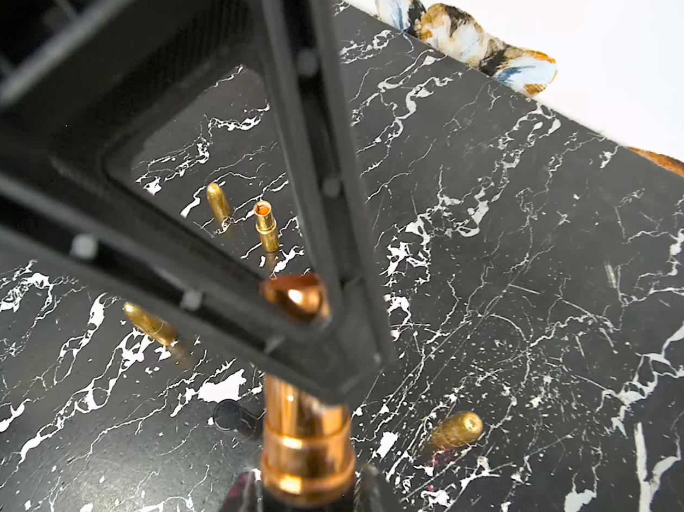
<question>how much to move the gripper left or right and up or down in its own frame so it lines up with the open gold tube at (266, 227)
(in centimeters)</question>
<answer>Left: 4.4 cm, down: 2.6 cm.</answer>
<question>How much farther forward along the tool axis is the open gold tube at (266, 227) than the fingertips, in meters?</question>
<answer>0.267 m.</answer>
